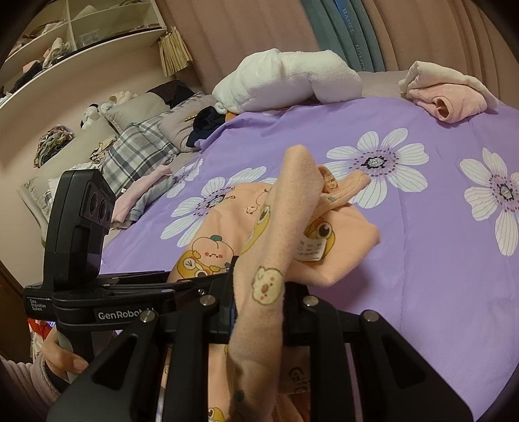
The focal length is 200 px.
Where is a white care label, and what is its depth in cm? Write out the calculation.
Pixel: (308, 249)
Endpoints: (308, 261), (312, 238)
Size in pixels = sqrt((312 - 308)**2 + (261 - 238)**2) = 23 px
Physical size ~ 1.2 cm
Depth = focal length * physical size / size in pixels = 200 * 1.2 / 23 = 10.4 cm
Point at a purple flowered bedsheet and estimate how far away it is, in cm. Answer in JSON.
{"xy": [418, 195], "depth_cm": 22.6}
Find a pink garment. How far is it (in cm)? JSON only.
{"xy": [139, 186], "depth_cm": 55.1}
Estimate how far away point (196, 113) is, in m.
0.91
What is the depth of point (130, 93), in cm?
101.4
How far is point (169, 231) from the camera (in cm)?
39.4
